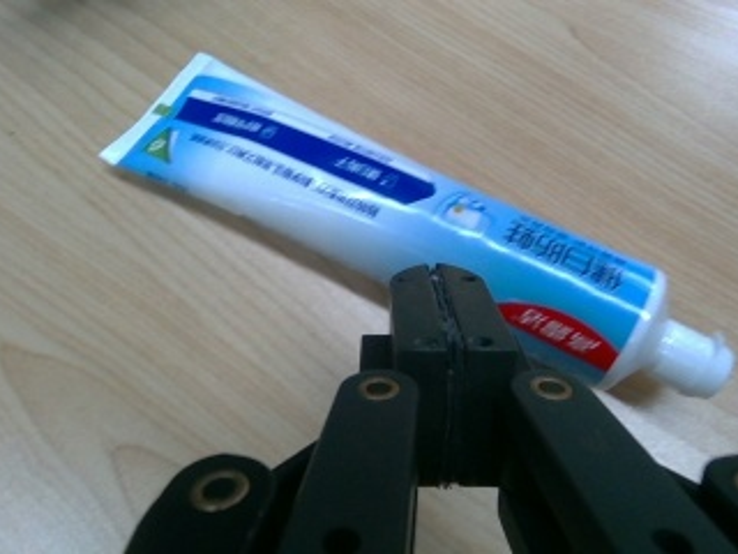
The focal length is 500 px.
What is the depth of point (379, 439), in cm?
6.0
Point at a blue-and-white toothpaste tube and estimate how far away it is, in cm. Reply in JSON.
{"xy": [236, 144], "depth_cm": 16.9}
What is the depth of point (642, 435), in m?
0.151
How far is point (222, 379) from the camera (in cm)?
16.3
